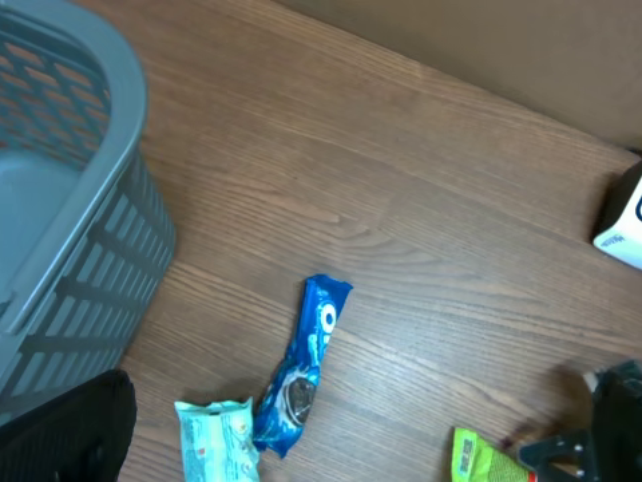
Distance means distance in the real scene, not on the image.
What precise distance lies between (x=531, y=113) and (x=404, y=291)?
31.5cm

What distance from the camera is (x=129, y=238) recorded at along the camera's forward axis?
343mm

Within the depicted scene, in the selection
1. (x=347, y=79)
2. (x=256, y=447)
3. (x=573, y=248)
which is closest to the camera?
(x=256, y=447)

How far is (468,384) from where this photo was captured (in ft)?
1.57

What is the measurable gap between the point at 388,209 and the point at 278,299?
171 mm

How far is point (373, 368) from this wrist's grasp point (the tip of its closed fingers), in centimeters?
40.5

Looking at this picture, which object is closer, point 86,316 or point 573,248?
point 86,316

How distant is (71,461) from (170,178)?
0.48m

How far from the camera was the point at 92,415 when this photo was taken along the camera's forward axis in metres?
0.08

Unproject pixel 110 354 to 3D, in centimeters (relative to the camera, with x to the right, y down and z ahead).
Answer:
(-19.1, 10.3, 41.1)

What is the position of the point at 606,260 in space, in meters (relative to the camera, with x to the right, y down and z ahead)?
(0.367, 0.025, 0.525)

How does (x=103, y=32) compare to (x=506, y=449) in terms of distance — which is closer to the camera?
(x=103, y=32)

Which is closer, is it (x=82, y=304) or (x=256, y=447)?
(x=82, y=304)

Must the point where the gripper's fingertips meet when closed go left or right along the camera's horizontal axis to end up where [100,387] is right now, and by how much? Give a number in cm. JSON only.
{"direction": "left", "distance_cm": 4.9}

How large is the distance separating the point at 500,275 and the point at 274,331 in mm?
279

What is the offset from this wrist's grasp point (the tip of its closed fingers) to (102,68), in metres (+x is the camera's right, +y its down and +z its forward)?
(-0.130, -0.131, 0.160)

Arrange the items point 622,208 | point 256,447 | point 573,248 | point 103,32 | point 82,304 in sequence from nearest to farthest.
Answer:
point 103,32 < point 82,304 < point 256,447 < point 622,208 < point 573,248

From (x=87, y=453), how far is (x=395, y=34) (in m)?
0.61

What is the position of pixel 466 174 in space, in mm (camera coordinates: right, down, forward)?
(189, -86, 550)

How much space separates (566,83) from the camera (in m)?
0.53

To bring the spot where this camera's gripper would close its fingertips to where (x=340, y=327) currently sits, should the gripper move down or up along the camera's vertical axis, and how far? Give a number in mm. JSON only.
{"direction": "down", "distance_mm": 64}

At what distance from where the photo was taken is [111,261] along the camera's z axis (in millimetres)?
326

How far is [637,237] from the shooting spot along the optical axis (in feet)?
1.56

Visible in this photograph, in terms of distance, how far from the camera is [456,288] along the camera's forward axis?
1.670ft

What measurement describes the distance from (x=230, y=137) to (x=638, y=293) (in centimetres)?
55.2

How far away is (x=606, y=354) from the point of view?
19.43 inches

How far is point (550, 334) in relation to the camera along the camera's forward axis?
498 millimetres
